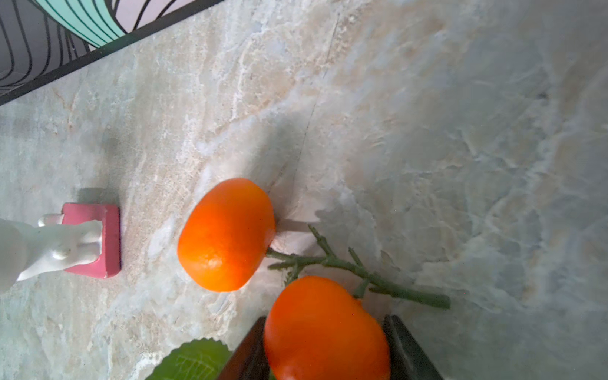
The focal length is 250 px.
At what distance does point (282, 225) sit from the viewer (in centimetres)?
12.1

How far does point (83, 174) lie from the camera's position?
0.741 feet

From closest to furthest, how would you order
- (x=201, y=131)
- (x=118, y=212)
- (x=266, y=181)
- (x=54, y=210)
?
(x=266, y=181) < (x=201, y=131) < (x=118, y=212) < (x=54, y=210)

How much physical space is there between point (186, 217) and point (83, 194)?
0.131 m

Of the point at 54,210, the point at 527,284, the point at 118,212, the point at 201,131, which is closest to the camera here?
the point at 527,284

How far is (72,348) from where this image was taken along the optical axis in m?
0.237

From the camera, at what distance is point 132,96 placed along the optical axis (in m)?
0.189

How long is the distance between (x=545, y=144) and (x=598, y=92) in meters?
0.018

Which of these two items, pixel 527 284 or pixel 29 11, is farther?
pixel 29 11

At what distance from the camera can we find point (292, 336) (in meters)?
0.075

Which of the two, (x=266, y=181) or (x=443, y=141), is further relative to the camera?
(x=266, y=181)

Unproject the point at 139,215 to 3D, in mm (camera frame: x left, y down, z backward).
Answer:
(111, 17, -183)

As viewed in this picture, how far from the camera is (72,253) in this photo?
6.77 inches

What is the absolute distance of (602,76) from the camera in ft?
0.209

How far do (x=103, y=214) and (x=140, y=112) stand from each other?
0.071m

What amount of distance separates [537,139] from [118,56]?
0.257 metres

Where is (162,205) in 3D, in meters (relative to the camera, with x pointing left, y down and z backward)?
(0.089, 0.009, -0.170)

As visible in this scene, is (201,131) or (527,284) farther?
(201,131)

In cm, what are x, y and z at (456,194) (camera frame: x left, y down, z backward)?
(-5.4, 0.1, -8.3)

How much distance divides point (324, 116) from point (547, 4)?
8.0 centimetres

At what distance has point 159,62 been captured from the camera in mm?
173

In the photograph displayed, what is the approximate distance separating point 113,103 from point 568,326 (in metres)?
0.278

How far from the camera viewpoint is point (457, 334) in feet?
0.272
